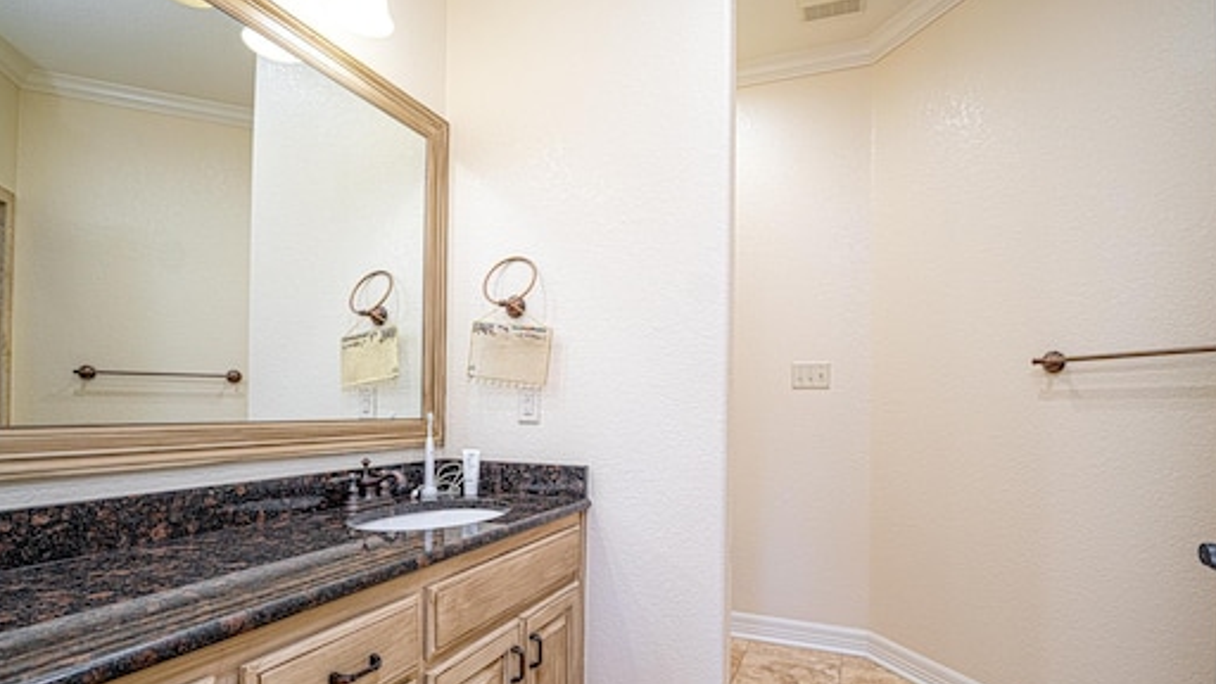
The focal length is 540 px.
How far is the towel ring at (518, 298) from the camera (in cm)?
169.7
